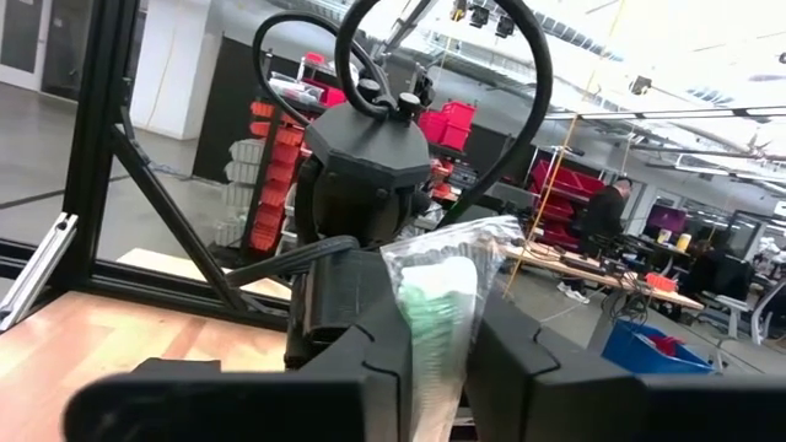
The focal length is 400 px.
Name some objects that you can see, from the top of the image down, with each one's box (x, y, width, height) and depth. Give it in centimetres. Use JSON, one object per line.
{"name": "red storage bin", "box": [442, 102, 35, 28], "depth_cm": 216.0}
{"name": "red storage bin", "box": [251, 102, 23, 15], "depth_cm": 237.7}
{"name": "red storage bin", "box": [251, 122, 19, 16], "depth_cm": 248.1}
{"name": "red storage bin", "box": [440, 123, 30, 28], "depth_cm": 218.4}
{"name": "red storage bin", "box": [275, 128, 28, 18], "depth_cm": 241.2}
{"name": "red storage bin", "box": [273, 144, 28, 21], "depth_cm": 246.1}
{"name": "red storage bin", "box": [265, 162, 30, 21], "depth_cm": 248.9}
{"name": "red storage bin", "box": [543, 195, 31, 26], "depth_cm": 477.2}
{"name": "computer monitor", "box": [646, 205, 41, 28], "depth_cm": 496.8}
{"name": "red storage bin", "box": [251, 226, 28, 26], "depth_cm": 253.6}
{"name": "wooden workbench", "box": [506, 243, 198, 66], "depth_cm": 246.5}
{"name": "wooden workbench", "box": [0, 249, 290, 193], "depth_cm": 44.8}
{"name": "office chair", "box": [679, 250, 75, 89], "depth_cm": 385.8}
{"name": "blue bin", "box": [602, 320, 112, 54], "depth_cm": 274.1}

